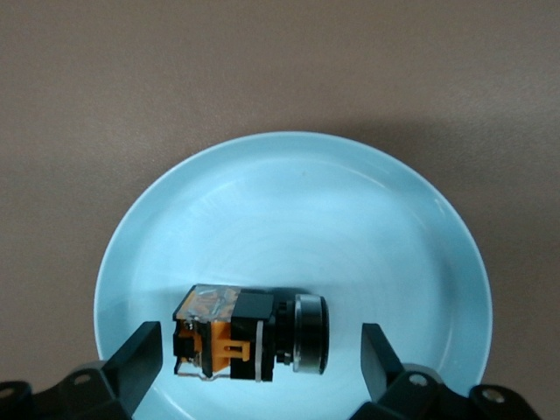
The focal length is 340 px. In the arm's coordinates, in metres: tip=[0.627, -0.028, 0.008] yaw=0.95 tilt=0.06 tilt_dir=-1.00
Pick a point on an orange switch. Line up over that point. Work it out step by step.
Orange switch: at (252, 334)
Where the gripper would land: (261, 341)
Offset right in the picture ~ -0.001 m
Offset up in the picture ~ 0.015 m
Picture right, in the arm's axes = (cos(yaw), sin(yaw)) = (cos(0.95), sin(0.95)) = (0.582, 0.813)
Picture up, in the arm's axes = (-sin(yaw), cos(yaw)) = (-0.813, 0.582)
Move = offset right * picture right + offset up * picture up = -0.001 * (0.582, 0.813) + 0.015 * (-0.813, 0.582) = (-0.013, 0.008) m
New position = tip + move = (0.627, -0.028) + (-0.013, 0.008) = (0.614, -0.020) m
Distance to move = sqrt((-0.013)**2 + 0.008**2) = 0.015 m
Already lined up (within 0.02 m)? 0.015 < 0.02, so yes
